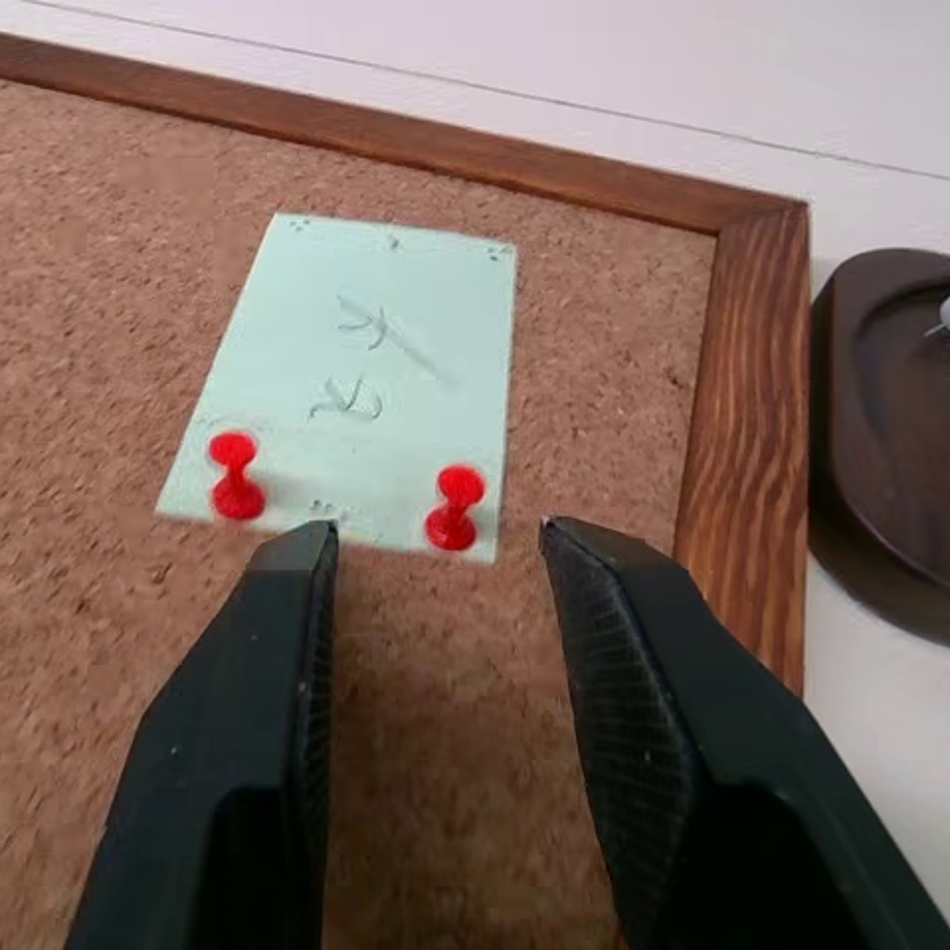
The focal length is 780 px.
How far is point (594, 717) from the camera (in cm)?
8.5
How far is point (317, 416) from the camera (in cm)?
12.9
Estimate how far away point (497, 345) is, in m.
0.140
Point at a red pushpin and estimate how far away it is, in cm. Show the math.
Pixel: (448, 525)
Endpoints: (446, 550), (462, 466)
Span in pixels = √((462 − 446)² + (550 − 466)²) = 86 px
Real span ≈ 1.2 cm
Distance from the camera = focal length × real span ÷ span in pixels = 780 × 1.2 ÷ 86 = 10.9 cm
